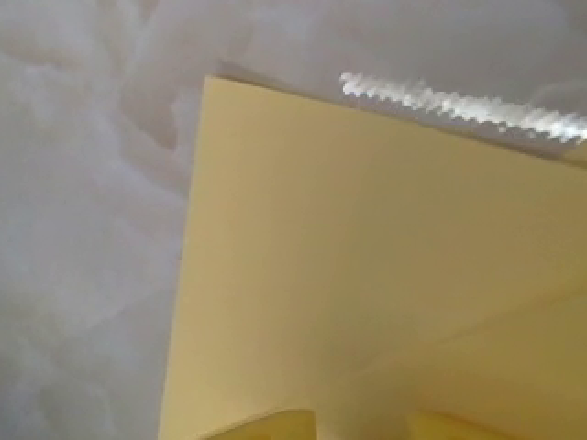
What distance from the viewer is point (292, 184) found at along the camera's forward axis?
10.2cm

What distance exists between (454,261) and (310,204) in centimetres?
2.2

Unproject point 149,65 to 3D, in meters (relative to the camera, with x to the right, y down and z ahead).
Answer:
(-0.023, -0.025, 0.115)

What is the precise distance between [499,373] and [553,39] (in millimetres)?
40

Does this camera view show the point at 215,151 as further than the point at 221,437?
Yes

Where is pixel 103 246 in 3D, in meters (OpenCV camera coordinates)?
(-0.032, 0.004, 0.128)

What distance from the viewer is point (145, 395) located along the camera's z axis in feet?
0.42

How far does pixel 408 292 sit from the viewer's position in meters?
0.09

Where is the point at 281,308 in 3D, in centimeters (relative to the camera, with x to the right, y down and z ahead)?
(-0.2, 1.3, 10.6)

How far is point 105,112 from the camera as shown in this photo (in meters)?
0.12

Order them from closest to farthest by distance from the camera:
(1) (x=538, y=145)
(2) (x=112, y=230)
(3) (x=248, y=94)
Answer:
1. (1) (x=538, y=145)
2. (3) (x=248, y=94)
3. (2) (x=112, y=230)

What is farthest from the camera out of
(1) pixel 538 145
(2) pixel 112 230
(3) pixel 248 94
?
(2) pixel 112 230

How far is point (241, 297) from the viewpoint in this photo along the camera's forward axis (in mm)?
110

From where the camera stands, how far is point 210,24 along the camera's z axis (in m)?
0.11

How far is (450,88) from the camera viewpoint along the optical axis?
85 mm

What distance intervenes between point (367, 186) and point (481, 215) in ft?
0.05

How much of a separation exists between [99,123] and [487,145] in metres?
0.07

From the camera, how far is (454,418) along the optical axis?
0.09 metres

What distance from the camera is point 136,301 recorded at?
12.5 cm

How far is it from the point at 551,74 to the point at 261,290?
0.05 meters

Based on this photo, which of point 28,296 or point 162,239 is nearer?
point 162,239
